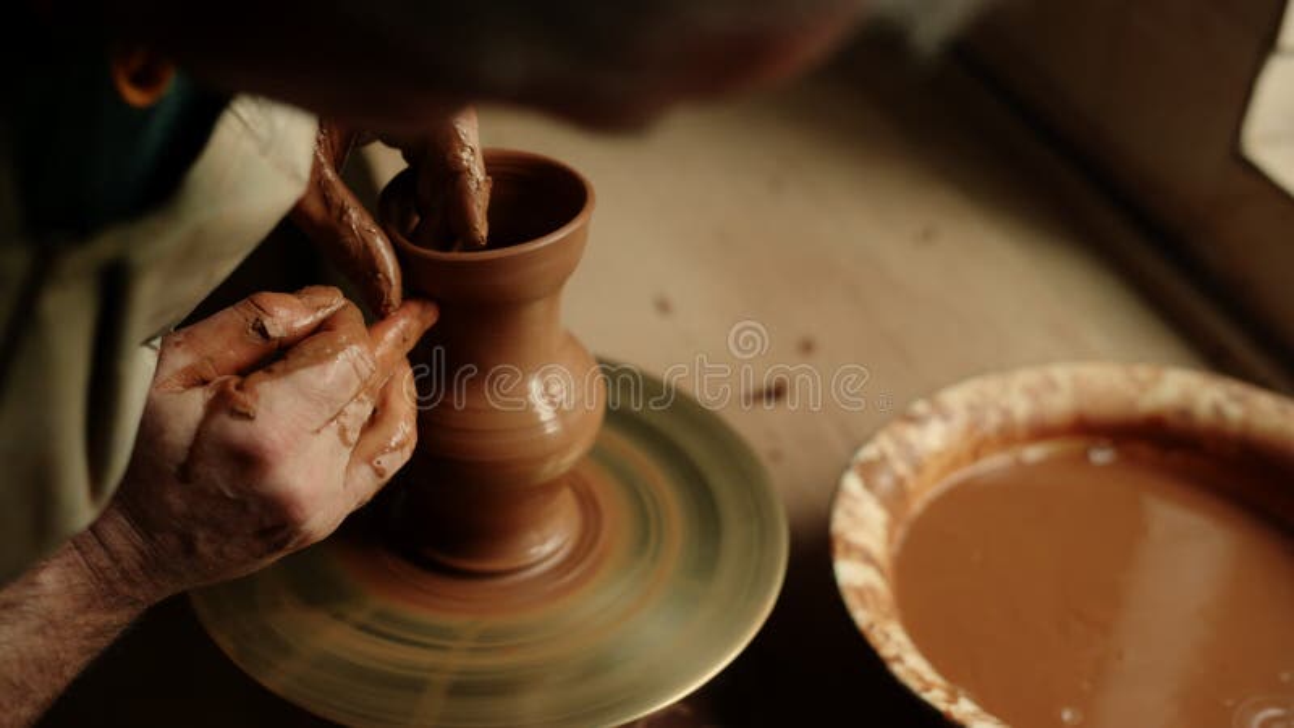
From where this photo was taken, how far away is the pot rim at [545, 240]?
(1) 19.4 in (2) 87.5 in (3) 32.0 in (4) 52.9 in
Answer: 3
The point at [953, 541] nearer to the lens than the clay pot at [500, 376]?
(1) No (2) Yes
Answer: 1
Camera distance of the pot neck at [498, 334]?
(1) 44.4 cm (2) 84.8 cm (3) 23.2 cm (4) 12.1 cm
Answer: 2
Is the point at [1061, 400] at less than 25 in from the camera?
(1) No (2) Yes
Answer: 1
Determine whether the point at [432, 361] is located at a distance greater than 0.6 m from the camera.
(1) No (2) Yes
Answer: 2
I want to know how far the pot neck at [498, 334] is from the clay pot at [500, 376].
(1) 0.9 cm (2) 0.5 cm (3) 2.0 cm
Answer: 3
